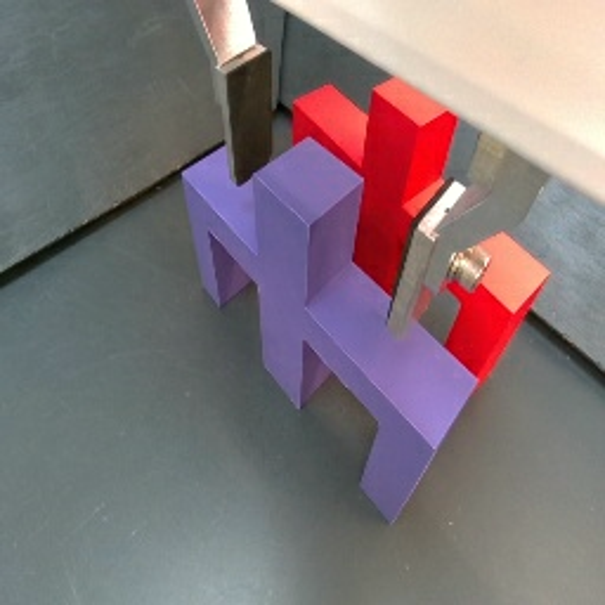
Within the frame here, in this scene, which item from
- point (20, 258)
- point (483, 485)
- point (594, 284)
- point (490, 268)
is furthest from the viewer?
point (20, 258)

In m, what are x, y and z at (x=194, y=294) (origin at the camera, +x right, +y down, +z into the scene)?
(-0.066, -0.005, 0.242)

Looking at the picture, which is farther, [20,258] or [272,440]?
[20,258]

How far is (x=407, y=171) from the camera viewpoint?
0.566 feet

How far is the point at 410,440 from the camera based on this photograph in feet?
0.434

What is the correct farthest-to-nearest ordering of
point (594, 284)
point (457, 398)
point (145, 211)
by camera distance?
point (145, 211) → point (594, 284) → point (457, 398)

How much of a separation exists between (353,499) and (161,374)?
118 mm

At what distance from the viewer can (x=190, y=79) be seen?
0.966 feet

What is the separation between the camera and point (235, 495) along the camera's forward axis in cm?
18.1

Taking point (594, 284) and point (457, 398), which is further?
point (594, 284)

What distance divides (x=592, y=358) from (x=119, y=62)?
1.122 feet

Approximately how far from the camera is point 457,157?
10.27 inches

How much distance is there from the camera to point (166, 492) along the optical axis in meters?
0.181

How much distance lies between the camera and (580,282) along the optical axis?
219 millimetres

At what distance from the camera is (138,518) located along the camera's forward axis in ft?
0.574

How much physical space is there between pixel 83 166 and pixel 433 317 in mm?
251

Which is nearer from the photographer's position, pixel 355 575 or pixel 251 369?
pixel 355 575

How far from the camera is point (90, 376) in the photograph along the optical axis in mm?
211

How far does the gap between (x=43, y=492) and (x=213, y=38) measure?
17.6 cm

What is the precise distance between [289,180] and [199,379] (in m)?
0.112

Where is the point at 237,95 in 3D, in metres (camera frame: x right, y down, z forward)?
(-0.020, -0.054, 0.126)

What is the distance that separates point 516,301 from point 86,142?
0.275m

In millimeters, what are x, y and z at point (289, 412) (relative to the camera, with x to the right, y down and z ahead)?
(-3, 44, 203)
